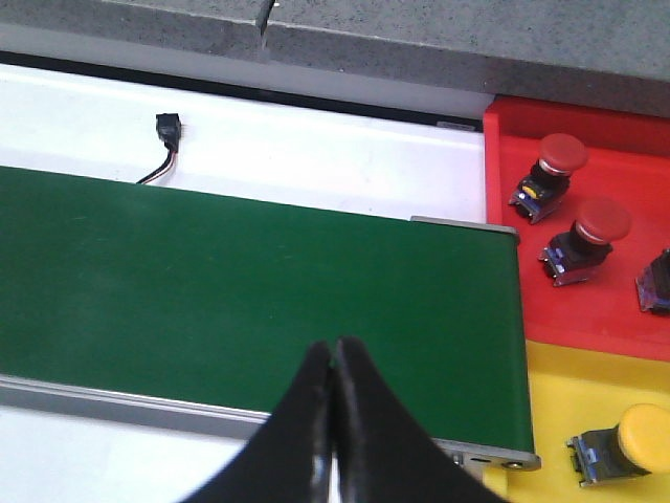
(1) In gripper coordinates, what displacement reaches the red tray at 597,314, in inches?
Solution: It's 8.0 inches right, 5.0 inches down and 10.5 inches forward in the gripper's frame.
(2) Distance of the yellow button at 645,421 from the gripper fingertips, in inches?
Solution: Close to 10.0 inches.
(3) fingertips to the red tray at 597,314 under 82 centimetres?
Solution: yes
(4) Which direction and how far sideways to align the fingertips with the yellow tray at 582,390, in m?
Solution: I'd say 0.176 metres right.
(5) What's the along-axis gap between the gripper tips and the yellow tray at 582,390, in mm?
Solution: The yellow tray at 582,390 is 216 millimetres ahead.
